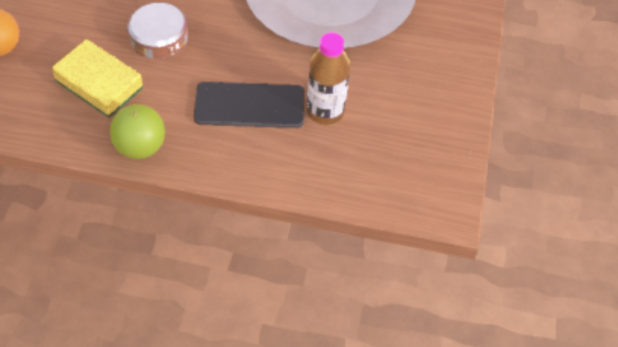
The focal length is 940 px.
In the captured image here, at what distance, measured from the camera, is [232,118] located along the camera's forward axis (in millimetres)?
1272

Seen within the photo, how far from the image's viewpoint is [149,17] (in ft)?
4.38

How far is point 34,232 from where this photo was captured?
1.93 meters

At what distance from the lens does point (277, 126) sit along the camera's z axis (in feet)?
4.18

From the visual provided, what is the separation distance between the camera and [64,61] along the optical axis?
4.228 ft

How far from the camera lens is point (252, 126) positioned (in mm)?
1274

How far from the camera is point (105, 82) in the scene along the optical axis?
50.01 inches

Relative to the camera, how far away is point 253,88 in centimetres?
130.3
